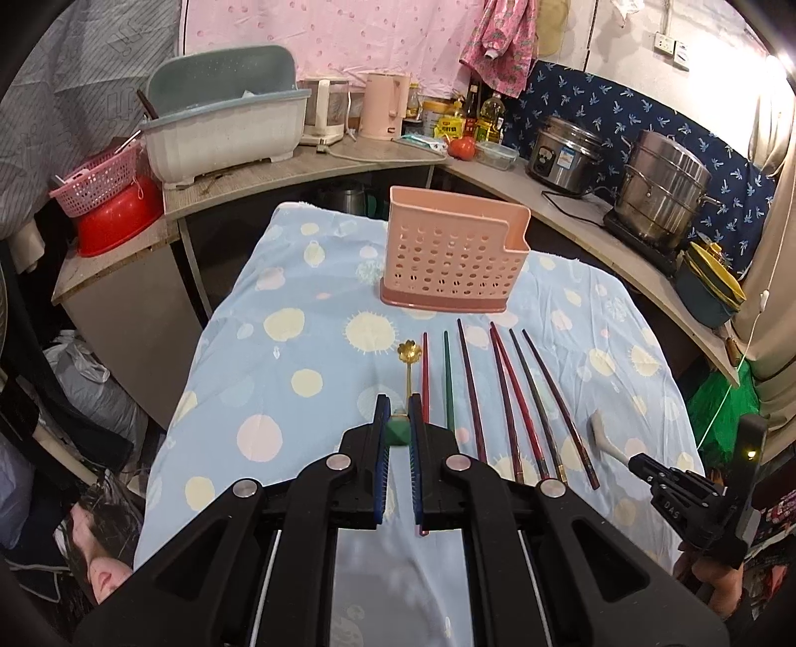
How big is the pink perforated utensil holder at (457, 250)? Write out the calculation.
Actual size: about 15.8 cm
Opposite edges: (450, 311), (462, 194)
Apparent size = sqrt((462 - 450)^2 + (311 - 194)^2) = 118 px
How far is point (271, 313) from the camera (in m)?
0.363
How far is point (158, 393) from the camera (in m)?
0.682
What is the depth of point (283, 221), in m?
0.507
